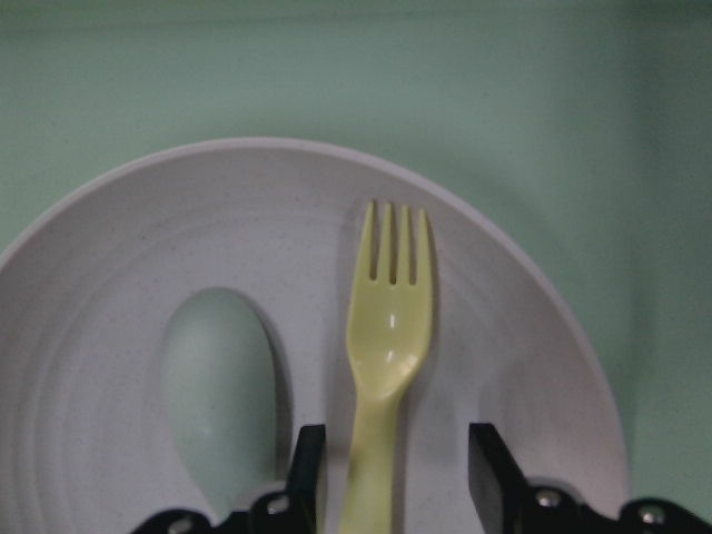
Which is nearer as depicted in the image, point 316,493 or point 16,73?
point 316,493

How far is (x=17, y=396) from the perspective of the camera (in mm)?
162

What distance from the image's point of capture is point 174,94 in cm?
16.9

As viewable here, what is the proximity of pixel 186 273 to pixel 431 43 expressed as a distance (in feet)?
0.34

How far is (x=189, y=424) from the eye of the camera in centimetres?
15.5

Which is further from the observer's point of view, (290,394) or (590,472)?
(290,394)

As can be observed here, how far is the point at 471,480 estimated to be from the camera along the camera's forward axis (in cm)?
15.6

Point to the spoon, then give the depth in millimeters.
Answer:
[216,377], 155 millimeters

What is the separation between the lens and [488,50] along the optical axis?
0.528ft

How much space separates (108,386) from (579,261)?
0.15 meters

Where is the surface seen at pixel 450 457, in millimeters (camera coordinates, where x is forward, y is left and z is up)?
(160, -29, -59)

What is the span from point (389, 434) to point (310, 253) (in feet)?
0.20

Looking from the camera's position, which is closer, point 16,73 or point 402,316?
point 402,316

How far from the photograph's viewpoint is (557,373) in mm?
143

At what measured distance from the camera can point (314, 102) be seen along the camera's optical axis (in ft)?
0.54

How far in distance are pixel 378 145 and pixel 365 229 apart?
0.03 m

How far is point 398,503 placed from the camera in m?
0.16

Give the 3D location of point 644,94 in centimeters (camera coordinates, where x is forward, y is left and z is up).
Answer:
(15.8, -8.8, 5.4)
